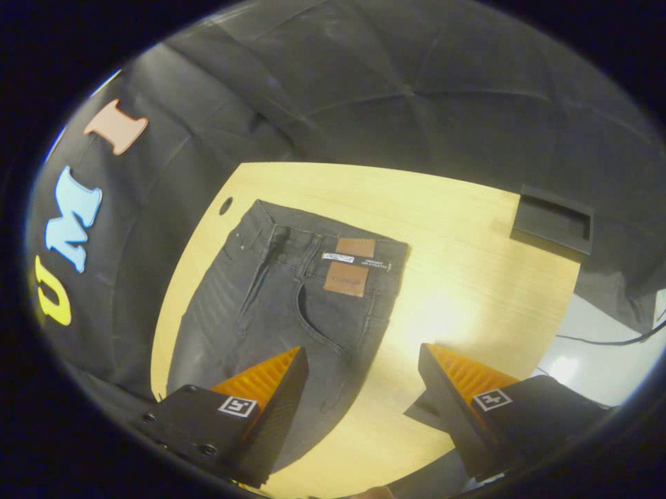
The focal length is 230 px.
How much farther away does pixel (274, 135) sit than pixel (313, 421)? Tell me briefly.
Pixel (274, 135) sits deeper in the scene than pixel (313, 421), by 22.3 in.
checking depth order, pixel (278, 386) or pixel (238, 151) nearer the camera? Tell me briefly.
In the comparison between pixel (278, 386) and pixel (238, 151), the closer to the camera is pixel (278, 386).
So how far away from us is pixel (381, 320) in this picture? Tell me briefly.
The distance from the camera to pixel (381, 320) is 8.1 in.
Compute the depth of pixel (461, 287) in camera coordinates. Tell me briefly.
The camera sees pixel (461, 287) at a depth of 7.2 in.
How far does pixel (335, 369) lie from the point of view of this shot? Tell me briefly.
The camera sees pixel (335, 369) at a depth of 7.8 in.
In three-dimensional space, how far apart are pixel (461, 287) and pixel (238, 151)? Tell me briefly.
Measured in 3D, the distance from pixel (461, 287) to pixel (238, 151) is 34.0 in.
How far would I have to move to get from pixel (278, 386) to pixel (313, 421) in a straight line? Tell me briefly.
The Euclidean distance from pixel (278, 386) to pixel (313, 421) measures 6.6 in.
